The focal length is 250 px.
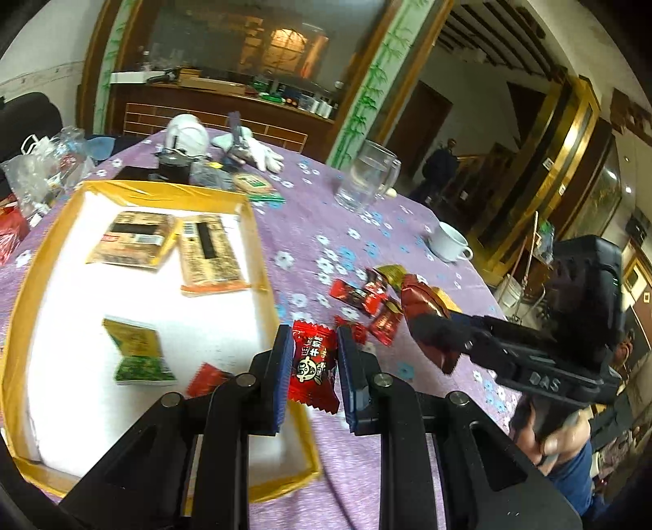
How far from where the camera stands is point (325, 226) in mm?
424

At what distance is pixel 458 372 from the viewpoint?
0.919 ft

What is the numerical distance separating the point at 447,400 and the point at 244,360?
0.171m

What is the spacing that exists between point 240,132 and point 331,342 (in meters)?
0.449

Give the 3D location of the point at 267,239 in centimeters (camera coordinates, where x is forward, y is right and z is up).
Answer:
(33.0, -6.1, 3.7)

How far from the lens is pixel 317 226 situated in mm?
412

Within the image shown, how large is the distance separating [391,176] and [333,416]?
1.611 ft

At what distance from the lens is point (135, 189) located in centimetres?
24.2

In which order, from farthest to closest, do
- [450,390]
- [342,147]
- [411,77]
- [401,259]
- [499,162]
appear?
[499,162]
[342,147]
[411,77]
[401,259]
[450,390]

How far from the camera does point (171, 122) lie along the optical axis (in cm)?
39.5

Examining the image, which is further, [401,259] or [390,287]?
[401,259]

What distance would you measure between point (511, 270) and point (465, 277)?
2.069 metres

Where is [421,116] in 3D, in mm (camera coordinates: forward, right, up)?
(3858, 2076, 2877)

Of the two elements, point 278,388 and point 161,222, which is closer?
point 278,388

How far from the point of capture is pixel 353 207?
52.2cm

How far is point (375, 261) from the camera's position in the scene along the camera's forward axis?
16.05 inches

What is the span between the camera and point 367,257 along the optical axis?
40.5 centimetres
